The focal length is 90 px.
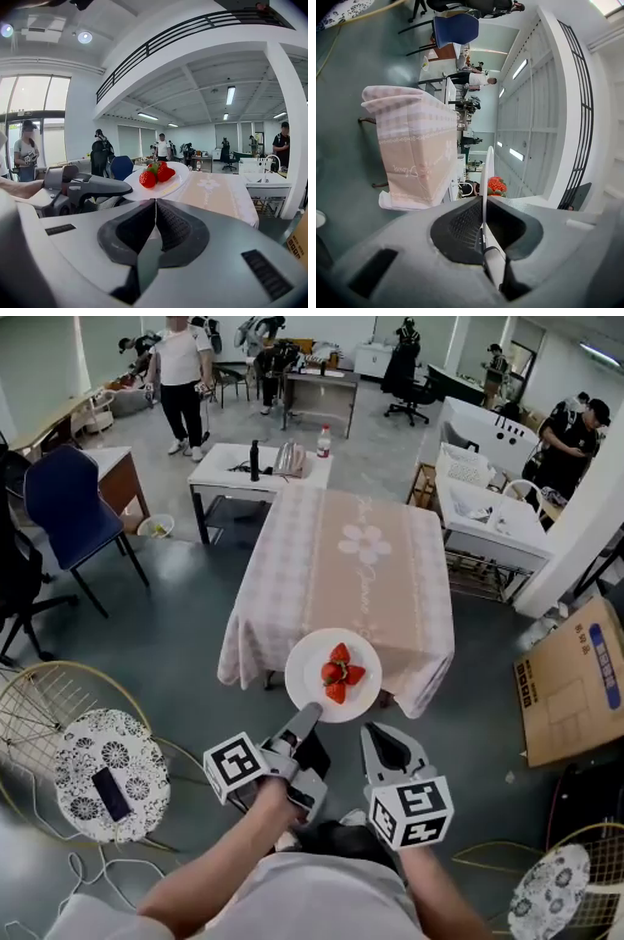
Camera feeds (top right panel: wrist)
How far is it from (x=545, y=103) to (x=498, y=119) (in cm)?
345.8

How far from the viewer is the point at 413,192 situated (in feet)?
1.484

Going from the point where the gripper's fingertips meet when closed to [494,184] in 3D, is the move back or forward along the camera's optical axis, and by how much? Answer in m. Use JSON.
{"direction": "forward", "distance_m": 0.038}

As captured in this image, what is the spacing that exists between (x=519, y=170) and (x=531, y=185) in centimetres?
105.2

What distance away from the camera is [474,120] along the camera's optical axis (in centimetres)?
531.9

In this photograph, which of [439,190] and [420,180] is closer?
[420,180]

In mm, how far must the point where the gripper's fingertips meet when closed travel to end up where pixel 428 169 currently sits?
404

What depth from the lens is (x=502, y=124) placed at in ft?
16.251

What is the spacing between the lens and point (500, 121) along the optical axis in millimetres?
4976

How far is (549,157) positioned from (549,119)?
94.6 cm

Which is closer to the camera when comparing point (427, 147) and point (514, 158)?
point (427, 147)

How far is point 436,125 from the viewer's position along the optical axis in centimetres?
51.5

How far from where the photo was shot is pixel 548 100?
155.0 centimetres

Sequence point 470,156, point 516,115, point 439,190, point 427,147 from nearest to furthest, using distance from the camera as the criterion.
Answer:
1. point 427,147
2. point 439,190
3. point 516,115
4. point 470,156

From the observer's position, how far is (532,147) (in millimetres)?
2440

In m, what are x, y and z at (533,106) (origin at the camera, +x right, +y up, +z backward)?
(1.929, 1.497, -2.167)

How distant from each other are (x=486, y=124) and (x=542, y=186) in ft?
14.576

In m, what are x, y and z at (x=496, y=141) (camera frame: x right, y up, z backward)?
(1.636, 0.823, -5.505)

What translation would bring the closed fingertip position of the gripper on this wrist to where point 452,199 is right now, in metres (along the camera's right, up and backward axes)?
(-0.350, -0.740, -1.399)

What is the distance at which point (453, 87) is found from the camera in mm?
1249

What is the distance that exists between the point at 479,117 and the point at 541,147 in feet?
13.376

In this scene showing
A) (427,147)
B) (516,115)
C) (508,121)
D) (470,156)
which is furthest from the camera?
(470,156)

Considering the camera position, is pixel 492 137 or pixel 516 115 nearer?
pixel 516 115

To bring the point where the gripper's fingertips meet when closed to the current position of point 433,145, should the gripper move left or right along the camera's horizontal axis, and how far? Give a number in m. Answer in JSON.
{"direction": "left", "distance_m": 0.228}

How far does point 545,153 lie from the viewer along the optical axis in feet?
6.132

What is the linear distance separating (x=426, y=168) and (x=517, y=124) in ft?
13.080

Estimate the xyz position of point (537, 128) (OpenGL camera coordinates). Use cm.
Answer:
(172.8, 67.0, -190.0)
